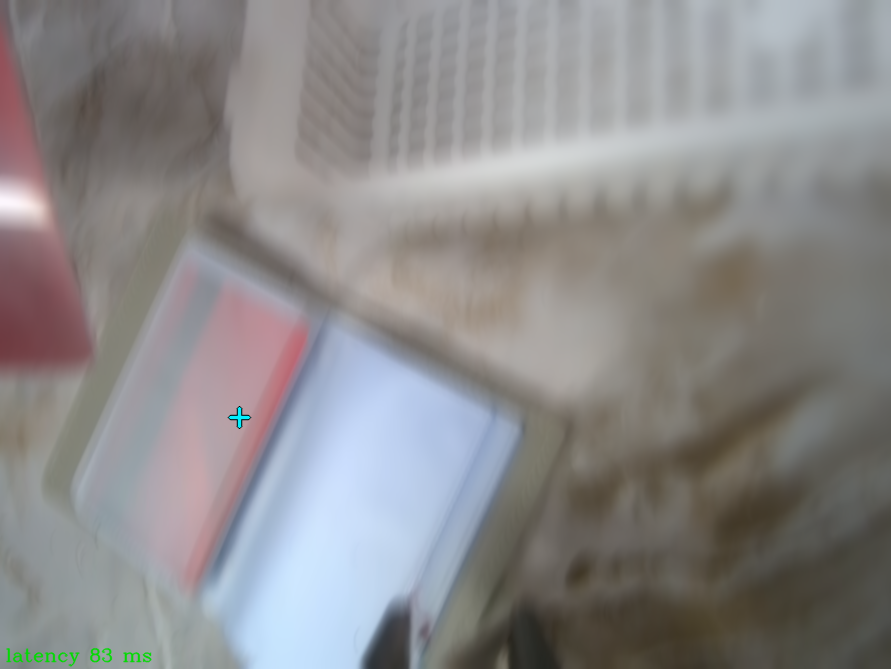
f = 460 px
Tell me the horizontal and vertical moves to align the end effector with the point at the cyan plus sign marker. 0.073m left, 0.008m up
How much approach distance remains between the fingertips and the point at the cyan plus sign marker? 0.064m
